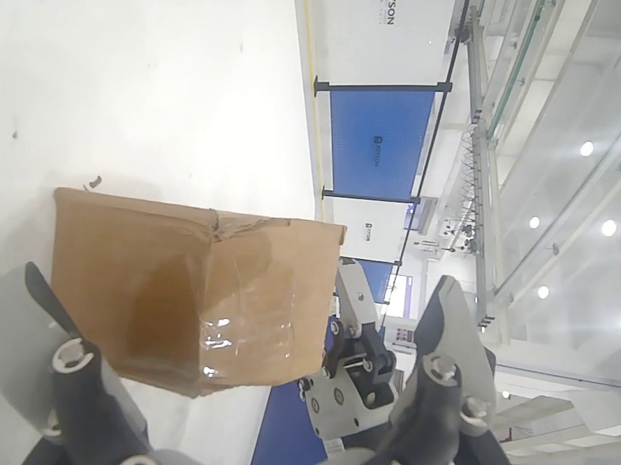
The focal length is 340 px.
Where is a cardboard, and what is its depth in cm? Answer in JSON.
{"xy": [192, 301], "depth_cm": 12.0}
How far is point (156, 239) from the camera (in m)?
0.123
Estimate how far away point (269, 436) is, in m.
0.577
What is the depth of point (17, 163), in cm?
12.8
